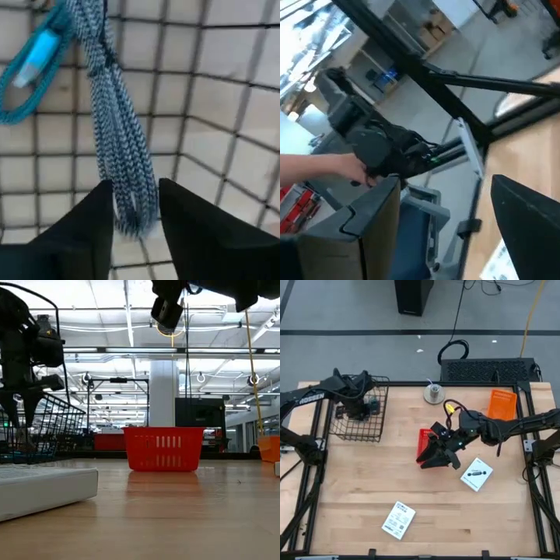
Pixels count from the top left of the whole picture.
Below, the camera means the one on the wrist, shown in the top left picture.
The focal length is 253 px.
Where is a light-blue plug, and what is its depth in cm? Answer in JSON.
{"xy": [33, 60], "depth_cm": 12.7}
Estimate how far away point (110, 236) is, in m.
0.085
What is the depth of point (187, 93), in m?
0.163
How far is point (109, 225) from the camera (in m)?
0.084
